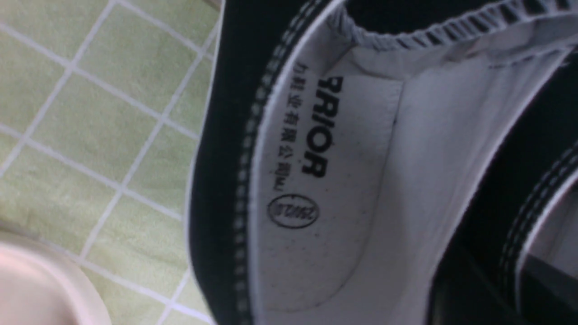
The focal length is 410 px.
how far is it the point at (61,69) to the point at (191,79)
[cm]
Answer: 5.9 cm
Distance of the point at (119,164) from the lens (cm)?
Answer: 20.1 cm
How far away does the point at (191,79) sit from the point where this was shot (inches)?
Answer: 8.3 in
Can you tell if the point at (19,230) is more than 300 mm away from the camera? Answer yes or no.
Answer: no
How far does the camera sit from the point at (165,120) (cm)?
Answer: 20.7 cm
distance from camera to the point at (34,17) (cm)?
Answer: 19.1 cm
